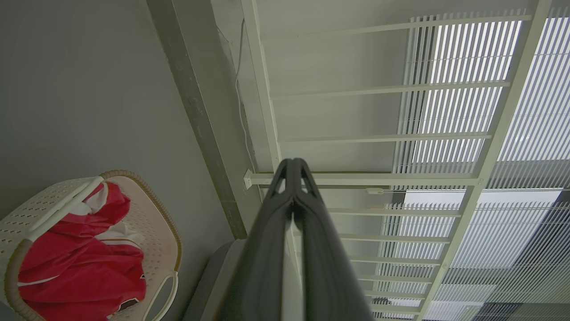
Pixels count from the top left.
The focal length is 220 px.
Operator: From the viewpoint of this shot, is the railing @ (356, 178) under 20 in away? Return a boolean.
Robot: False
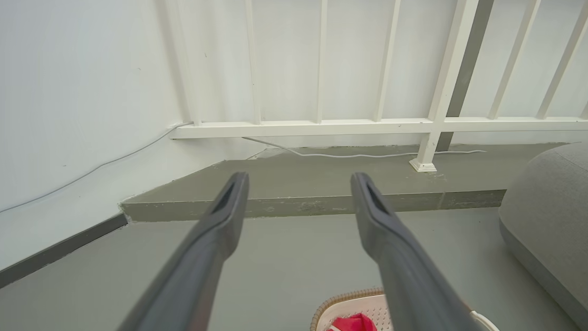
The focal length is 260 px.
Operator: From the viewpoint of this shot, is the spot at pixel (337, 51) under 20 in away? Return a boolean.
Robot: False
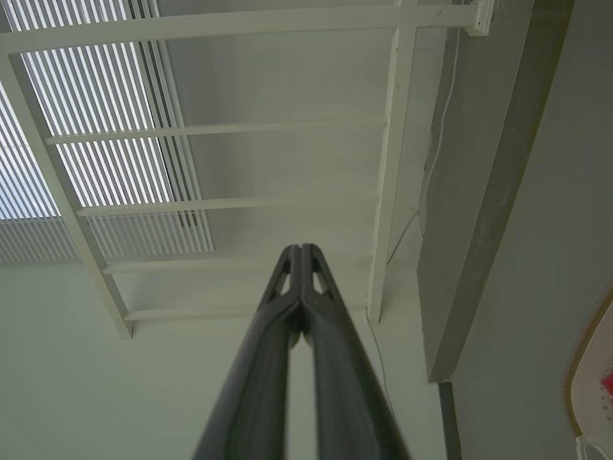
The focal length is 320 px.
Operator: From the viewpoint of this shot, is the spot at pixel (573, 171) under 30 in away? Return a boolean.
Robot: True
